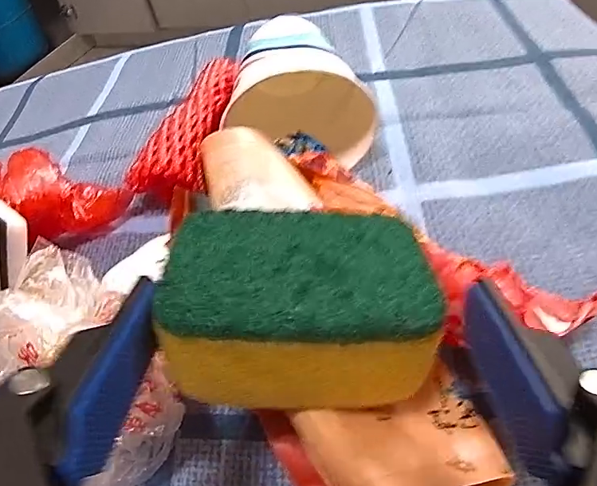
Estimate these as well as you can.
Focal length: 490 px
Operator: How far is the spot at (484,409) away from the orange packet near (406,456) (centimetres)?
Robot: 6.1
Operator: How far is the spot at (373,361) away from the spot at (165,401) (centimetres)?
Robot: 7.2
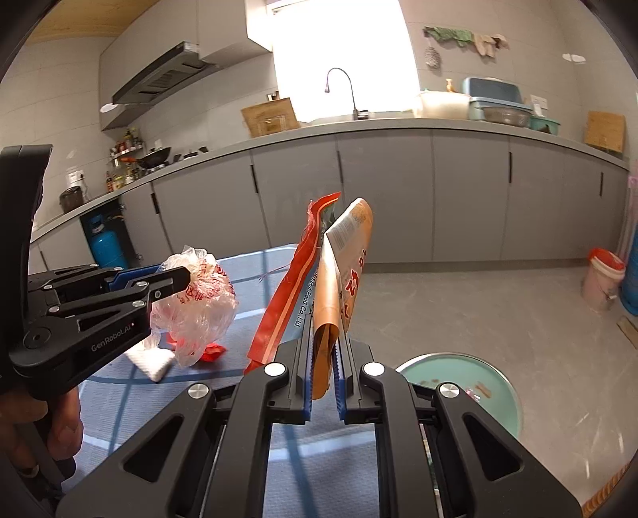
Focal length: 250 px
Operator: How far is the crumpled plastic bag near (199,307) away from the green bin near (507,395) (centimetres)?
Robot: 40.1
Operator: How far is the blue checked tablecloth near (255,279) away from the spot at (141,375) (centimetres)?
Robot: 25.3
